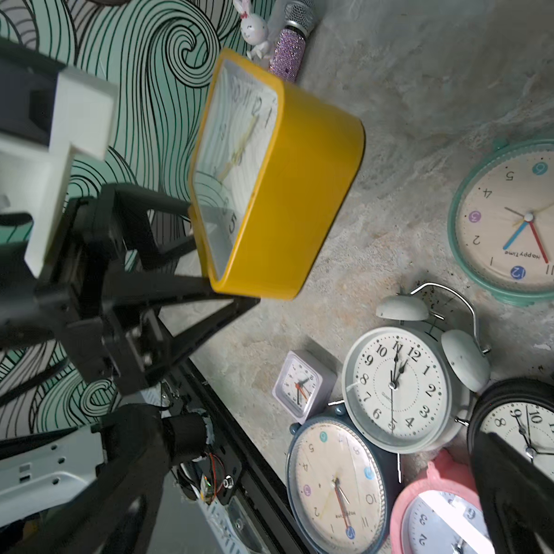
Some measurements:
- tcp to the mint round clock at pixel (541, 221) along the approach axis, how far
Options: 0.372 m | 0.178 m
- 0.178 m
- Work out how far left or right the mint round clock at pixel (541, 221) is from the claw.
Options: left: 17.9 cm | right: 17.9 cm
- right: 17.9 cm
